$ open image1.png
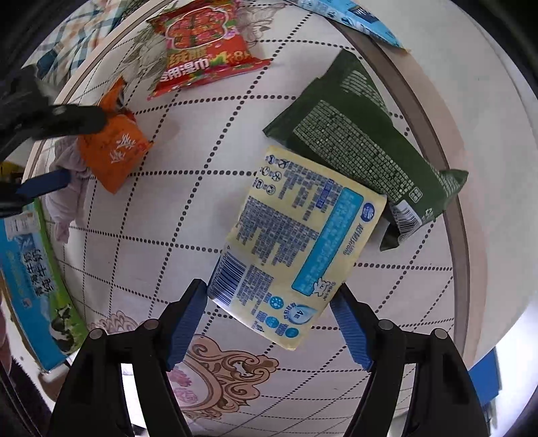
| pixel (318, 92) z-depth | 11.1 cm |
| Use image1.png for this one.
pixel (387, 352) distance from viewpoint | 5.6 cm |
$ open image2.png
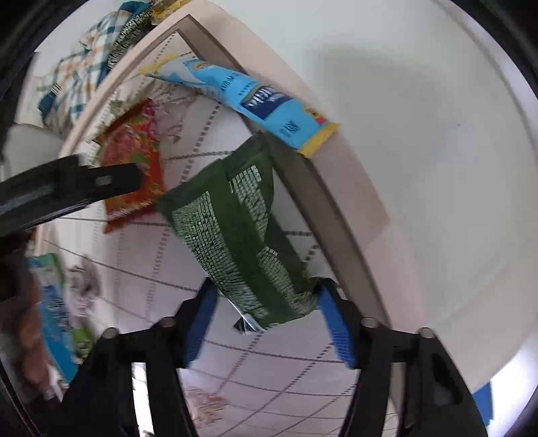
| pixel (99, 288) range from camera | 21.7 cm |
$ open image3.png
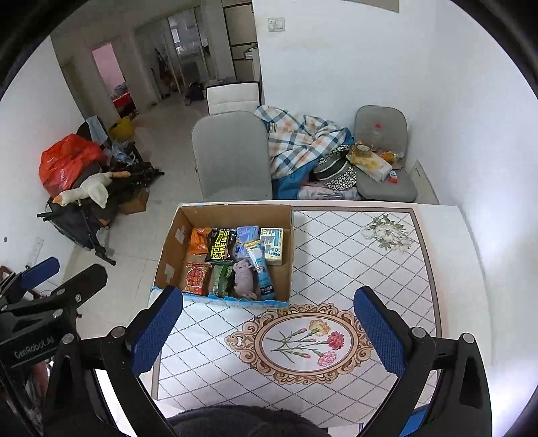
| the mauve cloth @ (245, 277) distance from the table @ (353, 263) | 30.1 cm |
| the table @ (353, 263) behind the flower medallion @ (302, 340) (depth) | 9.6 cm |
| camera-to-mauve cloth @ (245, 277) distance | 50.1 cm |
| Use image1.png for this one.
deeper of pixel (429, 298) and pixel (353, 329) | pixel (429, 298) |
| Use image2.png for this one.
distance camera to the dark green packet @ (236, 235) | 9.9 cm |
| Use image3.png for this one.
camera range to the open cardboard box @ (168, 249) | 51.8 cm |
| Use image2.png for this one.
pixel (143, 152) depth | 14.4 cm |
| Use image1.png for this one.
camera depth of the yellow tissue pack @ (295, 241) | 9.3 cm |
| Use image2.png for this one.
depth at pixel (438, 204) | 11.6 cm |
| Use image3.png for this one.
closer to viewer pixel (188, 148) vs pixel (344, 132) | pixel (344, 132) |
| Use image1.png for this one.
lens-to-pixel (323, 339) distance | 15.0 cm |
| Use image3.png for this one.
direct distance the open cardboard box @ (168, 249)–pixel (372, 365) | 61.3 cm |
